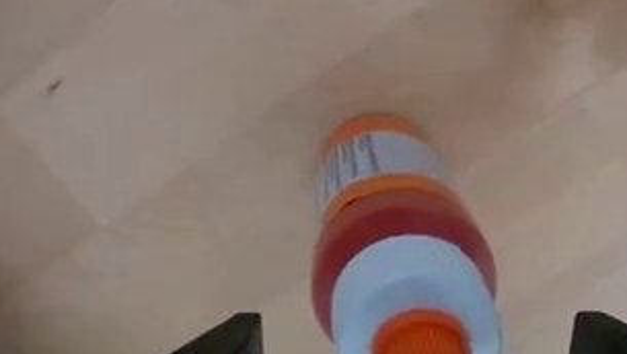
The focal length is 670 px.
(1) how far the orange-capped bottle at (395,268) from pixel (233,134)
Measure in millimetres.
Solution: 99 mm
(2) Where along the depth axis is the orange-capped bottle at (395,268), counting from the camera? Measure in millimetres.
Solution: 110 mm
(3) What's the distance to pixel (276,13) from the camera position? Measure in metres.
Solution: 0.187 m
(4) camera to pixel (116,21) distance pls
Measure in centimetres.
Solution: 18.8 cm
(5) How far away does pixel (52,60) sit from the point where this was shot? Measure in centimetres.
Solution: 19.2 cm
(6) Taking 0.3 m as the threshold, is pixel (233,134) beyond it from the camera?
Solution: no
